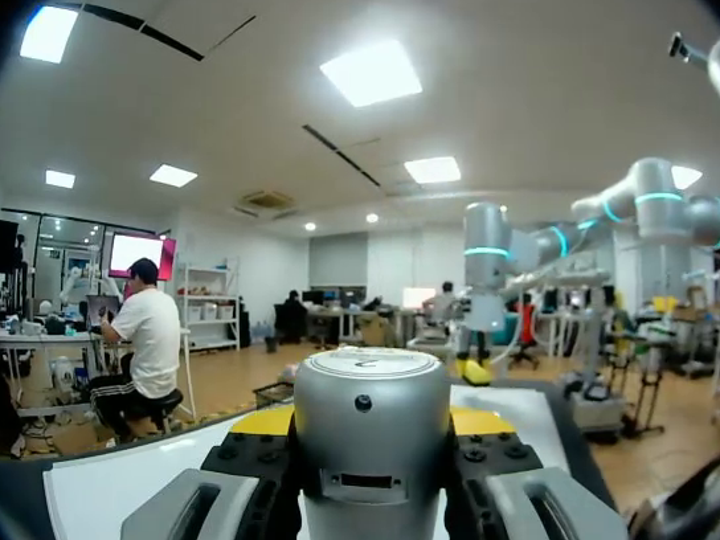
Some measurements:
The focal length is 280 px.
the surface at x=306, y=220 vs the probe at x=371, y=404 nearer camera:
the probe at x=371, y=404
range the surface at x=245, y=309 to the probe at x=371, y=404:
5.66 m
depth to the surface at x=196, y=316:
4.17 m
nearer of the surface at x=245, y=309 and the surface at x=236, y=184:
the surface at x=236, y=184
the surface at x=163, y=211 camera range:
4.34 m
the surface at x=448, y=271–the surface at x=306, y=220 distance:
2.86 m
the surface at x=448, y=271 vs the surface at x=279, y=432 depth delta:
4.90 m
